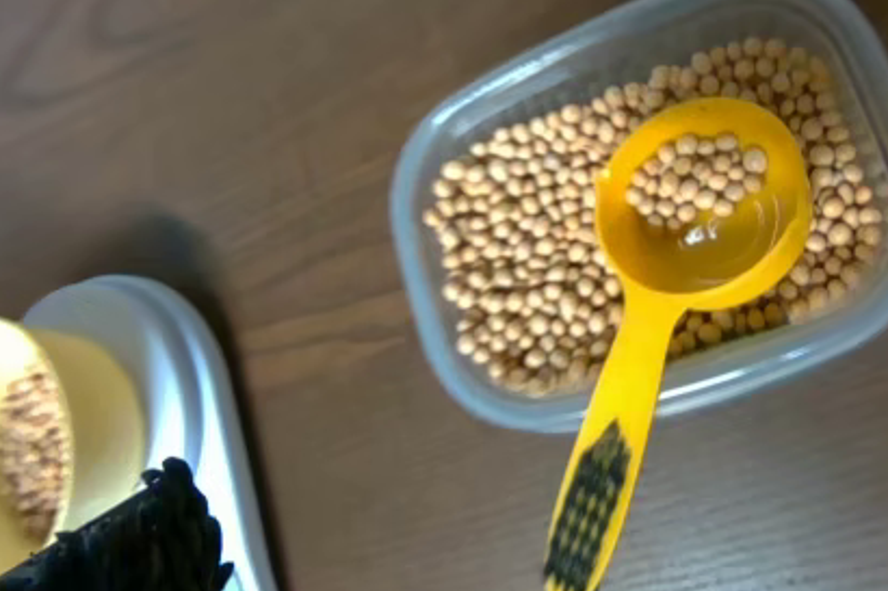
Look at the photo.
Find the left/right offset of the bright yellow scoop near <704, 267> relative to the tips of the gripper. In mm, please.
51 to the right
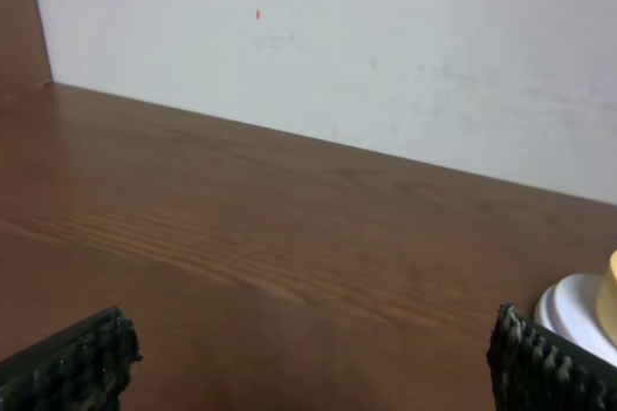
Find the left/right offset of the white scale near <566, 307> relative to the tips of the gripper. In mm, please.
205 to the right
